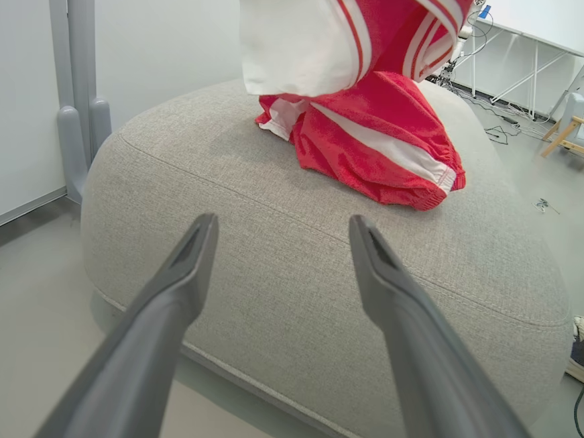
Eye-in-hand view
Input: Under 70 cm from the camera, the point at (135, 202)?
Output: yep
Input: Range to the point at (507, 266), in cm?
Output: The point at (507, 266) sits about 31.0 cm away.
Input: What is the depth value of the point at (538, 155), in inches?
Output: About 92.6 in from the camera.
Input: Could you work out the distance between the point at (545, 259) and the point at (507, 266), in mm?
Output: roughly 69 mm
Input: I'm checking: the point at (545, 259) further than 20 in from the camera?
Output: nope
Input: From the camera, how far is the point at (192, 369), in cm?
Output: It's roughly 48.5 cm from the lens.
